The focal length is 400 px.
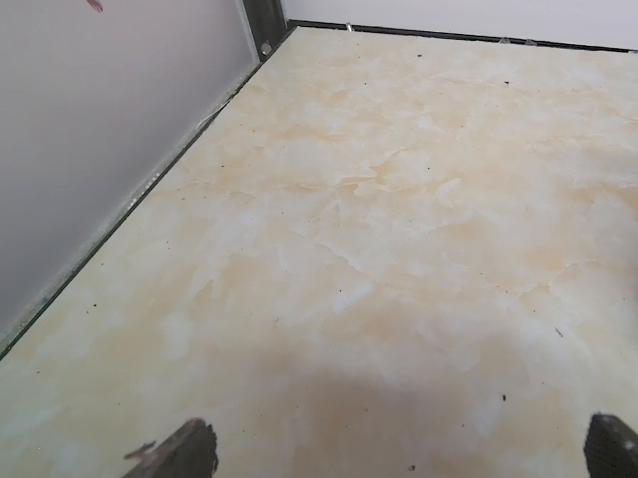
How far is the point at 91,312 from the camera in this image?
0.785 ft

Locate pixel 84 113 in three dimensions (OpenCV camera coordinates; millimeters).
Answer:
(-161, -84, 315)

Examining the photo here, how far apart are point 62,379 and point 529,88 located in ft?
1.167

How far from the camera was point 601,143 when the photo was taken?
0.250 meters

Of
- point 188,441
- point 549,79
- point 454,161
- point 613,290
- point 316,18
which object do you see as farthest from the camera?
point 316,18

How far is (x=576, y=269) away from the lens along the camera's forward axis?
19.6 cm

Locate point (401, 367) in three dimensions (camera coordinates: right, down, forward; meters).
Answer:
(0.040, 0.057, 0.185)

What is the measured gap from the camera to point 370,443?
169 millimetres

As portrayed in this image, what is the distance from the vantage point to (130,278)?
0.249 m

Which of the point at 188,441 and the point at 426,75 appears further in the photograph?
the point at 426,75

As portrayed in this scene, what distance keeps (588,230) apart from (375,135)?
6.30 inches

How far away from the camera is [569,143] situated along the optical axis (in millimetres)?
255

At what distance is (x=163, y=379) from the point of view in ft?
0.678

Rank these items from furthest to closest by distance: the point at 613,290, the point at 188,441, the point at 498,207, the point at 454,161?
the point at 454,161, the point at 498,207, the point at 613,290, the point at 188,441

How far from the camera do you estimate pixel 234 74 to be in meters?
0.431

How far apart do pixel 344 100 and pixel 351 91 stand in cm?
1.3

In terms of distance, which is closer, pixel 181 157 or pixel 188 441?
pixel 188 441

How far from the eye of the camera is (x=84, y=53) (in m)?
0.307

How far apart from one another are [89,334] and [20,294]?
102 mm

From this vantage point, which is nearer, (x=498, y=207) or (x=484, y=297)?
(x=484, y=297)

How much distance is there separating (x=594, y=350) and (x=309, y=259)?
0.154 meters

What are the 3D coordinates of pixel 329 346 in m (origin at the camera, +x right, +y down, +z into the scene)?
(0.007, 0.049, 0.199)
